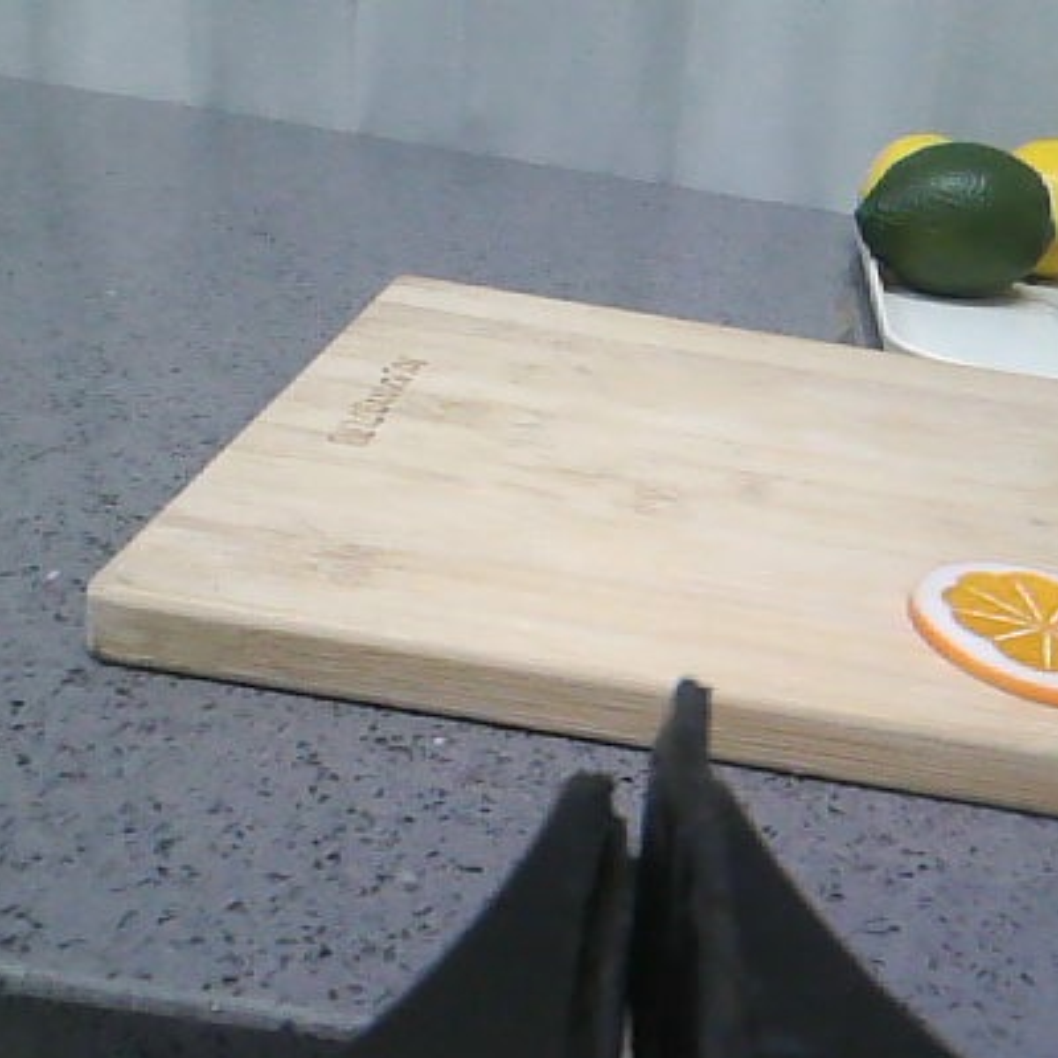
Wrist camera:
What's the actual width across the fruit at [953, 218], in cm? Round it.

8 centimeters

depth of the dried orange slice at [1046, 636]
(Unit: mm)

278 millimeters

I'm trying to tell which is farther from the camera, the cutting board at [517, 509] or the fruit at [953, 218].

The fruit

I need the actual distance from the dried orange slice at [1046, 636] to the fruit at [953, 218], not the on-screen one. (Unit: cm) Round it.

33 centimeters

